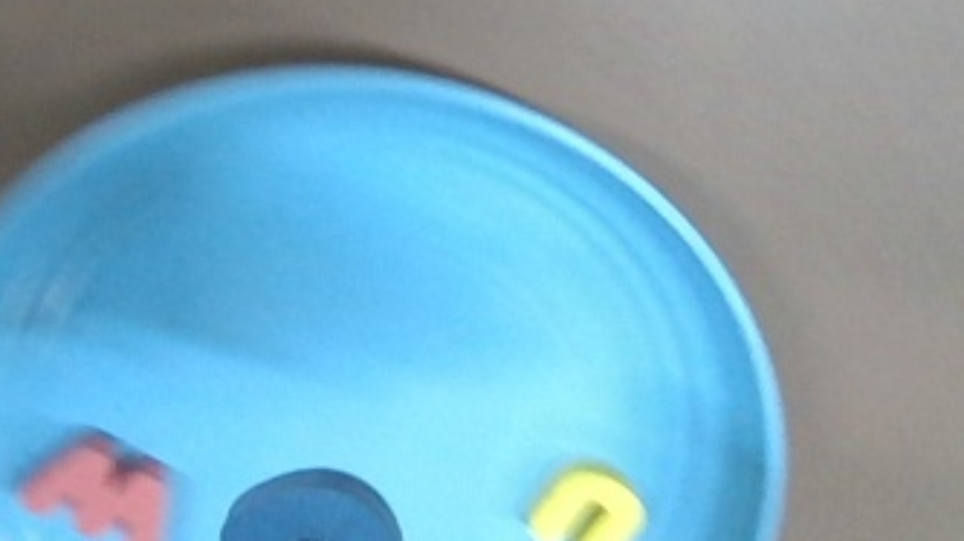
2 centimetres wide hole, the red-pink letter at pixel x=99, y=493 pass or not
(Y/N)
N
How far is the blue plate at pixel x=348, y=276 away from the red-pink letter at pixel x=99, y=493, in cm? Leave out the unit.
8.1
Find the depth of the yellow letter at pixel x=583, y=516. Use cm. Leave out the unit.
27.4
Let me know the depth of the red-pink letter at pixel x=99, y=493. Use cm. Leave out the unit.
26.8
